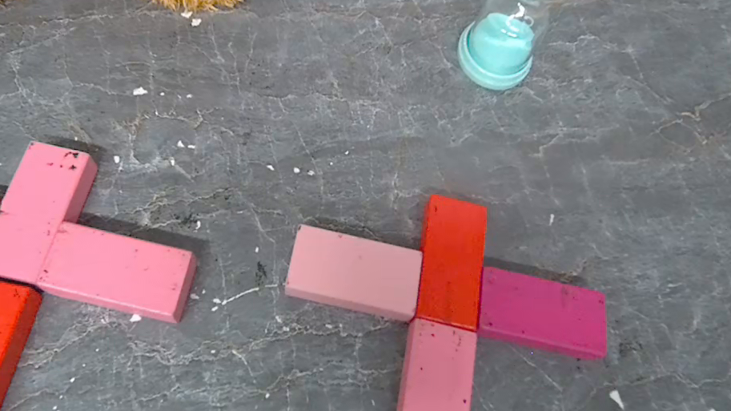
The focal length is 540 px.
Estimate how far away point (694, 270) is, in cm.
28.2
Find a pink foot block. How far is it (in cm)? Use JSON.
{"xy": [351, 272], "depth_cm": 24.6}
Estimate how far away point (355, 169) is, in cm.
28.3
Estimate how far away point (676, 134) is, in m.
0.314
